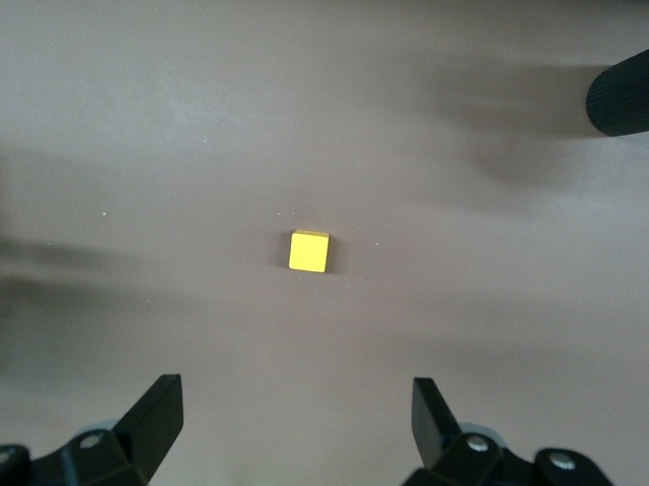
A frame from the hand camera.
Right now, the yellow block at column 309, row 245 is 380 mm from the gripper tips.
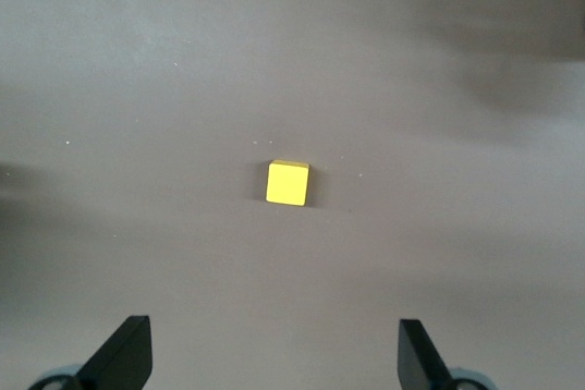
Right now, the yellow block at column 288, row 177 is 380 mm from the gripper tips.
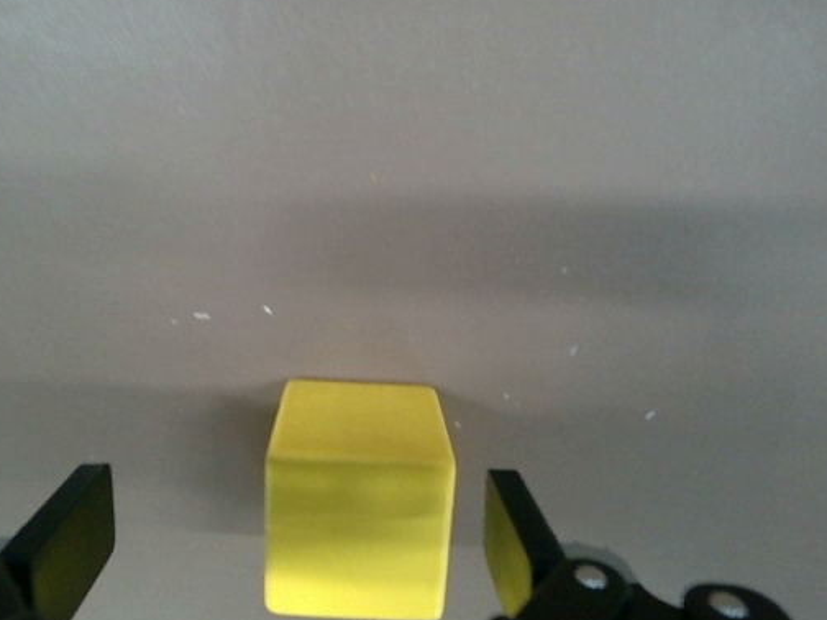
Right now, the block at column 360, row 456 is 16 mm from the gripper tips.
